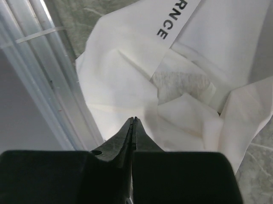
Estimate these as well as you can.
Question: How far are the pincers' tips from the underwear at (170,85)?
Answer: 4.8 centimetres

